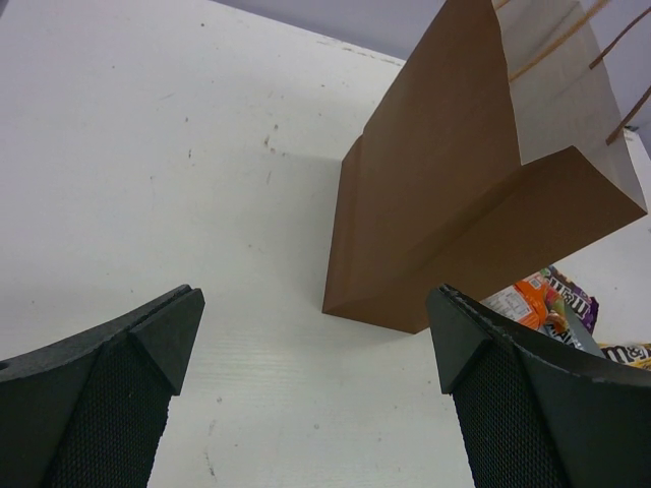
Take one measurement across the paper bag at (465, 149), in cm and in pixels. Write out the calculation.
True span ≈ 27.6 cm
Endpoints: (336, 215), (608, 77)
Apparent span = √((608 - 336)² + (215 - 77)²) = 305 px
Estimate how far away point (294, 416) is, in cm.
36.5
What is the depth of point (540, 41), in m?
0.24
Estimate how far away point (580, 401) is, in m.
0.07
